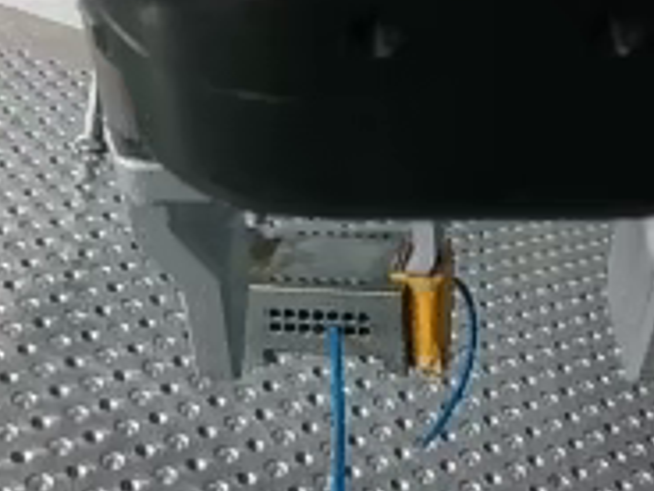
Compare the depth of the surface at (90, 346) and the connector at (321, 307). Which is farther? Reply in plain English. It's the surface at (90, 346).
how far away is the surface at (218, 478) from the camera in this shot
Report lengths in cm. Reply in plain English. Its depth is about 40.7 centimeters.
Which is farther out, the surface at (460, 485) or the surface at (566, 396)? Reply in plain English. I'd go with the surface at (566, 396).
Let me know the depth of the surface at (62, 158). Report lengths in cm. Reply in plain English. 58.7 centimeters, roughly.
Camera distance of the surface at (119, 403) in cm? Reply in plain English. The surface at (119, 403) sits about 43.0 centimeters away.
